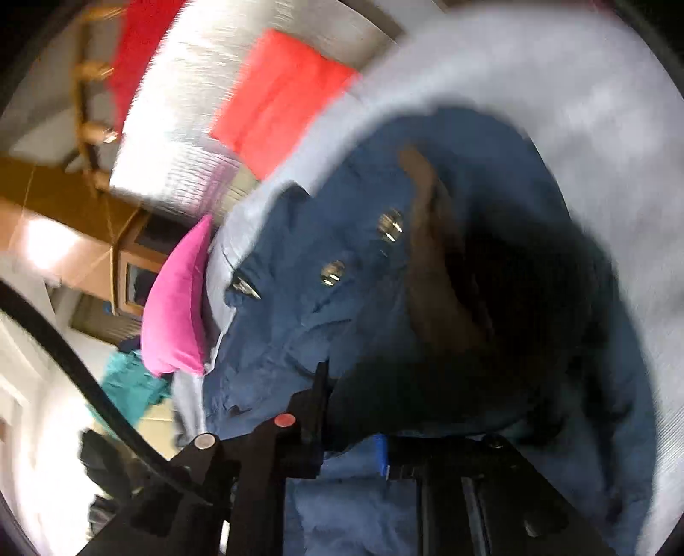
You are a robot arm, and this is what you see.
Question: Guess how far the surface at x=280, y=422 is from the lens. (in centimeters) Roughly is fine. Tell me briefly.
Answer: Roughly 7 cm from the viewpoint.

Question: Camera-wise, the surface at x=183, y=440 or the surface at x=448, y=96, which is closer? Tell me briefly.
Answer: The surface at x=448, y=96 is the nearer one.

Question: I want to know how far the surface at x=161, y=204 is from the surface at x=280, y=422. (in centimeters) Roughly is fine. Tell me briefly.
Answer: About 110 cm.

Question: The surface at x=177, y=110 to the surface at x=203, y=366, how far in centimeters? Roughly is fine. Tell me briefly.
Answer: I'd say 80 cm.

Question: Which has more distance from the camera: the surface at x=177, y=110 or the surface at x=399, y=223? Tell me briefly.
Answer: Probably the surface at x=177, y=110.

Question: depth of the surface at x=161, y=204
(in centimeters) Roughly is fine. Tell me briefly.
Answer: Somewhere near 80 cm.

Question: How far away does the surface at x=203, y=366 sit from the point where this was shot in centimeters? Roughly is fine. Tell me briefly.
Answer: Approximately 50 cm.

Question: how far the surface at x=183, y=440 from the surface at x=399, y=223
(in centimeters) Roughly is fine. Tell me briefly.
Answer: Straight line: 83 cm.

